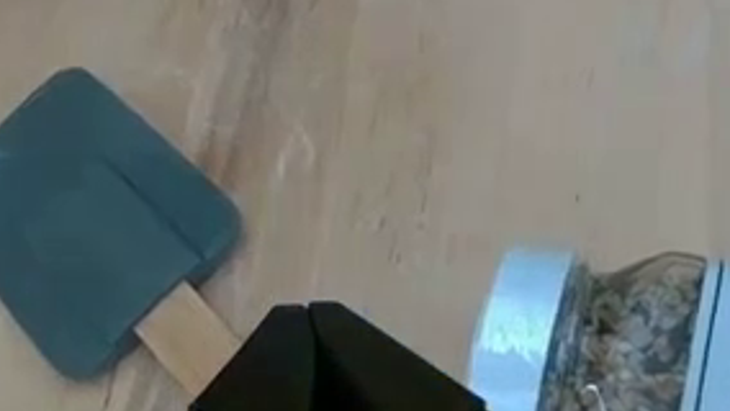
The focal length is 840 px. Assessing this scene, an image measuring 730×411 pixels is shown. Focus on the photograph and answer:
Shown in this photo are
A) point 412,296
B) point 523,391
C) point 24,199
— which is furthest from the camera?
point 24,199

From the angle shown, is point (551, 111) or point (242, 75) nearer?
point (551, 111)

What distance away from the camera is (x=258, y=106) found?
24.0cm

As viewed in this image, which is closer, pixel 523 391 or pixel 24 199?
pixel 523 391

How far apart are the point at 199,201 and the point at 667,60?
124mm

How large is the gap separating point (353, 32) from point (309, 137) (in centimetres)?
3.6

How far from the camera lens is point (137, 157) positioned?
0.231m

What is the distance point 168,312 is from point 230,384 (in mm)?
137

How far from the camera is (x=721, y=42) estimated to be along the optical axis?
8.86 inches

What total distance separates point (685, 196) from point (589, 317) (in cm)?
6.5

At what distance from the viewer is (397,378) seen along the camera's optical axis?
0.083m

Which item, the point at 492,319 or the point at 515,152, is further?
the point at 515,152

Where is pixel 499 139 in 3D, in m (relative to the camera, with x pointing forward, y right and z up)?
(0.222, 0.033, 0.017)

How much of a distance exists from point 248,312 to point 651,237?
97 mm

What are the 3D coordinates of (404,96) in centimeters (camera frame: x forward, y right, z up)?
(23.3, 1.0, 3.0)

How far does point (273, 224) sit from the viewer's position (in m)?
0.222

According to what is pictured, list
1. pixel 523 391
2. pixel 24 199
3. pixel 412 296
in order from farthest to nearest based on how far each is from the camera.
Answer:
pixel 24 199, pixel 412 296, pixel 523 391

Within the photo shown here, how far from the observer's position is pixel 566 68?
0.229 metres

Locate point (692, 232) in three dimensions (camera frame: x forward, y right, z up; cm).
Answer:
(20.4, 7.3, -0.6)

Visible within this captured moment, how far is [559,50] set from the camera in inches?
9.13

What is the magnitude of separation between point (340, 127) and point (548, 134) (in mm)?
54

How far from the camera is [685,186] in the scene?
21.0 cm

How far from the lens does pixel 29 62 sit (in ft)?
0.867
